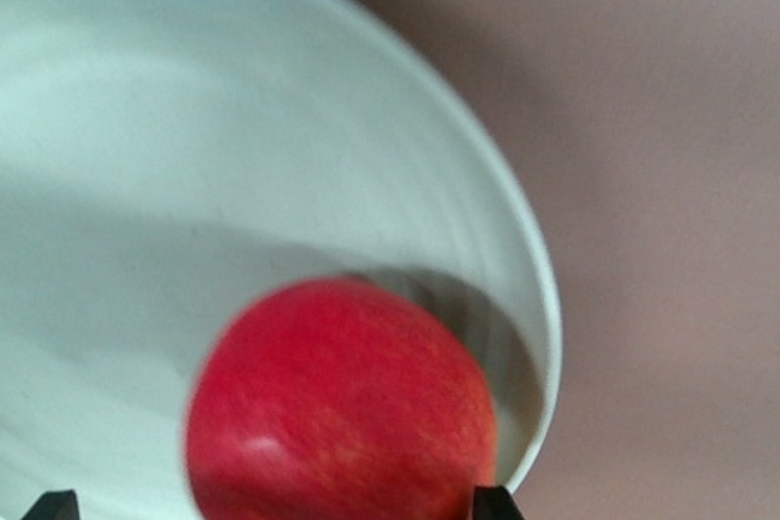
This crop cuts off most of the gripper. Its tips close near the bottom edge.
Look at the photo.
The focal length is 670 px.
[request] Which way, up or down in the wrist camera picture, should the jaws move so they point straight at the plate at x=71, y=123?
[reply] up
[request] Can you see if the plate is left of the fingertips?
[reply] yes
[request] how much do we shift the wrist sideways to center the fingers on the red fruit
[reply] right by 0.014 meters
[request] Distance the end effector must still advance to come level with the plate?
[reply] 0.019 meters
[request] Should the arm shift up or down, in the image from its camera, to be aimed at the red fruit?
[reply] up
